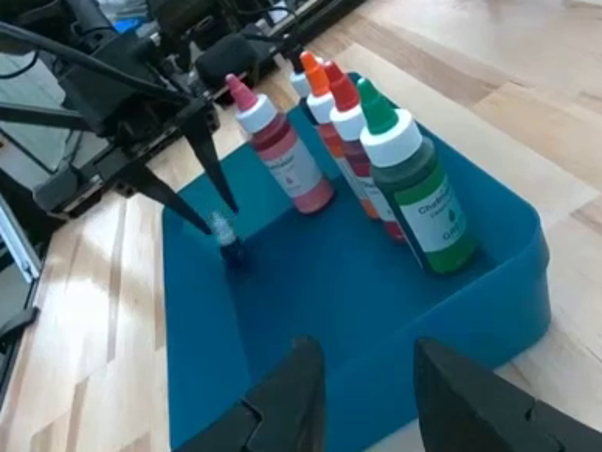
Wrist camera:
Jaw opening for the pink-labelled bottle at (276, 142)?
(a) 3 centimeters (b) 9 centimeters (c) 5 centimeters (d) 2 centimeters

(a) 3 centimeters

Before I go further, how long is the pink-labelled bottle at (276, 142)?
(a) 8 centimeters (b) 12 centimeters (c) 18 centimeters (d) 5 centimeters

(b) 12 centimeters

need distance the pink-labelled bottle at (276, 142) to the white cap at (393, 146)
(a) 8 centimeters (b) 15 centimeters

(b) 15 centimeters

